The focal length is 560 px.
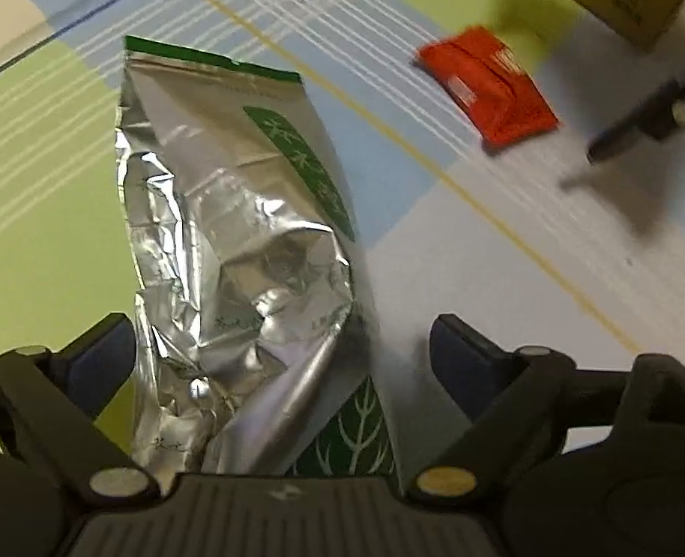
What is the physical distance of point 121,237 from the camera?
0.182 meters

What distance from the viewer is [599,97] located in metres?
0.246

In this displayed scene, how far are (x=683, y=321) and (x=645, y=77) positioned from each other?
142 millimetres

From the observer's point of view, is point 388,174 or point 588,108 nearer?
point 388,174

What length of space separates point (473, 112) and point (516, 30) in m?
0.069

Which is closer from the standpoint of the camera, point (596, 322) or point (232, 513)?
point (232, 513)

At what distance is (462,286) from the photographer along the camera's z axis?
0.196 meters

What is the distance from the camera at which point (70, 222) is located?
0.181 m

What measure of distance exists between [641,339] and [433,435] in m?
0.095

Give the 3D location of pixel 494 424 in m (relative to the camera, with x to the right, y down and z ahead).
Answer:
(0.023, 0.022, 0.080)

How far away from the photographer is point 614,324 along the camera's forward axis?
7.88 inches

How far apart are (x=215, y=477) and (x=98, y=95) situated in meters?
0.185

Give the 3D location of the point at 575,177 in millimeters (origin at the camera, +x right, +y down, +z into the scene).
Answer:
(100, -40, 223)

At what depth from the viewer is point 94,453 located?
6.7cm

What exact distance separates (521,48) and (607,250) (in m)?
0.109

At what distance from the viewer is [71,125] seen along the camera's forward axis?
0.194 meters

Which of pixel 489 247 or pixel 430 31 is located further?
pixel 430 31

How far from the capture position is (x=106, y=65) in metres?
0.206

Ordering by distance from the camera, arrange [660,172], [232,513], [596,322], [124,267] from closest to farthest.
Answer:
[232,513]
[124,267]
[596,322]
[660,172]

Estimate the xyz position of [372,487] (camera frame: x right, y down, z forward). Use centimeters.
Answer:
(0.4, 2.6, 6.6)

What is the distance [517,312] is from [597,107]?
0.120 m

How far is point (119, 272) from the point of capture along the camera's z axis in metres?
0.178

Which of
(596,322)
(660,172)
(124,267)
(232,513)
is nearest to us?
(232,513)
